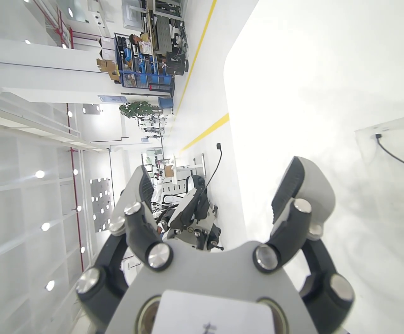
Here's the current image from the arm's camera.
(1) Is the separation between point (128, 92) and the camera under 10m? (yes/no)
Solution: Yes
(2) How far away does point (157, 155) sit from the point where this was shot in metres? No need to be exact. Just the number.
Solution: 6.0
(3) What's nearer the camera in this picture, point (204, 172) or point (63, 194)?
Solution: point (204, 172)
(4) Which one's further back, point (265, 85) or point (164, 21)?
Solution: point (164, 21)
(5) Compute the depth of point (228, 161) in camera coordinates. (in metres) No need to be exact. Just the number.
Solution: 1.9
(6) How far is point (128, 92) from point (157, 155) in metres? No need to be exact. Just the number.
Solution: 2.6
